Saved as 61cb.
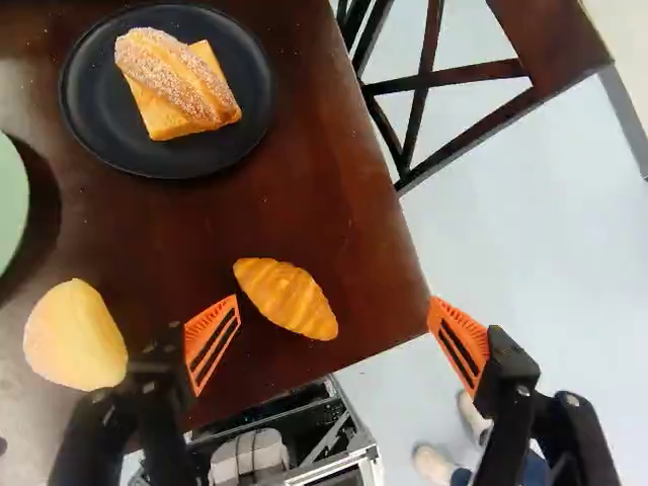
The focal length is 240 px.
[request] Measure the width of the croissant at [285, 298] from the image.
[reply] 2.7 in
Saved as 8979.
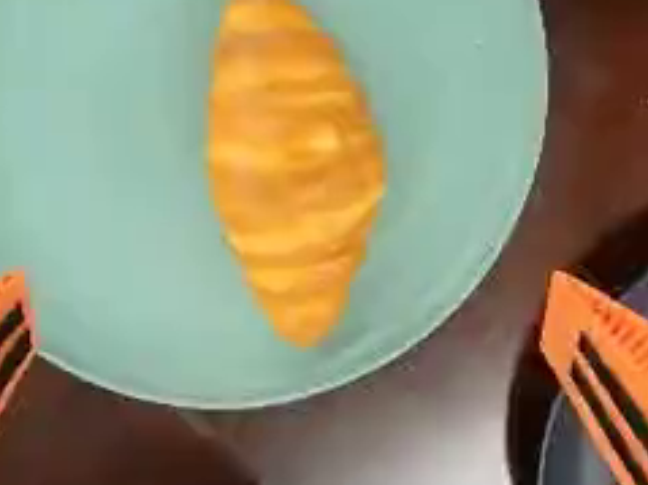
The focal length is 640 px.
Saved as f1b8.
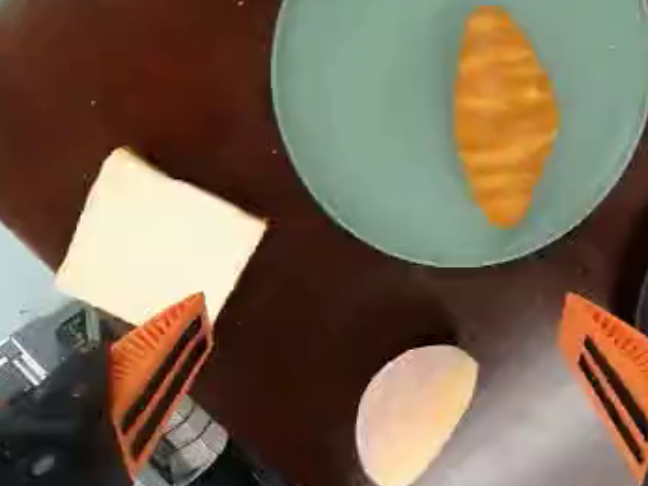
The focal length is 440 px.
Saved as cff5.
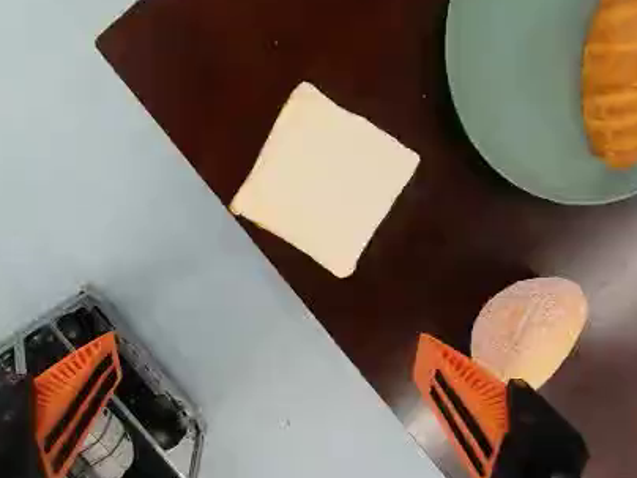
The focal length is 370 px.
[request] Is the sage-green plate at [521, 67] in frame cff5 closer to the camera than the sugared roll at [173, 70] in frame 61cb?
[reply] No
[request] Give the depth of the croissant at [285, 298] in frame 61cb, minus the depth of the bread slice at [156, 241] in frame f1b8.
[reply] -1.8 in
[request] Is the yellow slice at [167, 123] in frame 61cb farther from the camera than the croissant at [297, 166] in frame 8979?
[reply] Yes
